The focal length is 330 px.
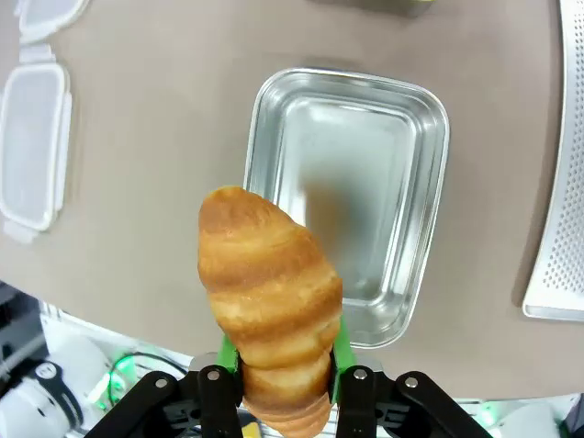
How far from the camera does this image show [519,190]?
242 millimetres

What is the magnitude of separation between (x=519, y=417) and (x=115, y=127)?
704 millimetres

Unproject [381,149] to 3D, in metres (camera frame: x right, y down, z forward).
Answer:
(0.070, -0.055, 0.250)

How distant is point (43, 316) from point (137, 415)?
0.647 metres

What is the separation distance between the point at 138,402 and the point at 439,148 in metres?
0.209

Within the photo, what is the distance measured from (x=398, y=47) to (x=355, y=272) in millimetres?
191

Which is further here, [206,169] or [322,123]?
[206,169]

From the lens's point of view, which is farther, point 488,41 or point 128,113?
point 128,113

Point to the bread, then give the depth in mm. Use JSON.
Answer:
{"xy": [267, 283], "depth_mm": 106}

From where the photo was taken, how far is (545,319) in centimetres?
25.3

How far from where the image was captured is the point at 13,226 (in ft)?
1.095

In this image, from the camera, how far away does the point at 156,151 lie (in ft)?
0.919

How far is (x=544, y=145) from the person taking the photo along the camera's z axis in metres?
0.229

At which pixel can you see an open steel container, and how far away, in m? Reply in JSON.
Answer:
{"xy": [365, 184], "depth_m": 0.259}

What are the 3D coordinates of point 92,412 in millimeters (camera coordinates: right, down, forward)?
(-339, 326, 421)

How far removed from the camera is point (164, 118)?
0.272 metres

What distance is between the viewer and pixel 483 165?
0.244 metres

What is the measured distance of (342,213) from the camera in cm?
26.7
